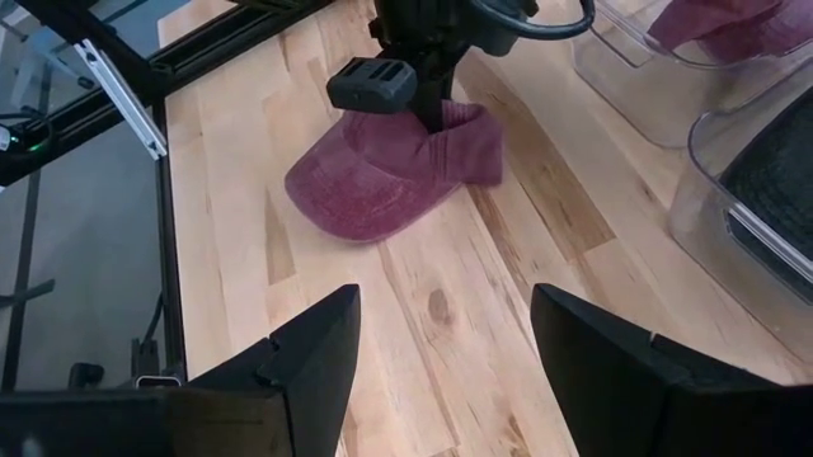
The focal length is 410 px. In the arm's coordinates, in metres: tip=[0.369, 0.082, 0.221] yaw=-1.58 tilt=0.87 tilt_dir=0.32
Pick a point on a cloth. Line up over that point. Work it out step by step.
Cloth: pixel (743, 29)
Spot straight below the gripper: (539, 381)
Gap right in the picture ≈ 0.163 m
Gap up in the picture ≈ 0.206 m
Picture right, in the arm's axes = (cos(yaw), sin(yaw)) = (cos(-1.58), sin(-1.58)) = (-0.009, -1.000)
Picture up, in the arm's axes = (-sin(yaw), cos(yaw)) = (1.000, -0.009)
Move = gap right · picture right + gap up · picture up = 0.163 · (-0.009, -1.000) + 0.206 · (1.000, -0.009) = (0.205, -0.165) m
New position = tip + move = (0.369, 0.082) + (0.205, -0.165) = (0.574, -0.083) m
Distance to move = √(0.205² + (-0.165)²) = 0.263 m
Lined up before the move (within 0.02 m)? 0.263 ≥ 0.02, so no
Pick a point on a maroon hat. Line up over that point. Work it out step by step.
Maroon hat: pixel (379, 170)
Spot straight below the gripper: (539, 381)
Gap right in the picture ≈ -0.111 m
Gap up in the picture ≈ 0.173 m
Picture right, in the arm's axes = (cos(yaw), sin(yaw)) = (cos(-1.58), sin(-1.58)) = (-0.009, -1.000)
Picture up, in the arm's axes = (-sin(yaw), cos(yaw)) = (1.000, -0.009)
Move = gap right · picture right + gap up · picture up = -0.111 · (-0.009, -1.000) + 0.173 · (1.000, -0.009) = (0.174, 0.109) m
New position = tip + move = (0.369, 0.082) + (0.174, 0.109) = (0.543, 0.191) m
Distance to move = √(0.174² + 0.109²) = 0.205 m
Lined up before the move (within 0.02 m)? 0.205 ≥ 0.02, so no
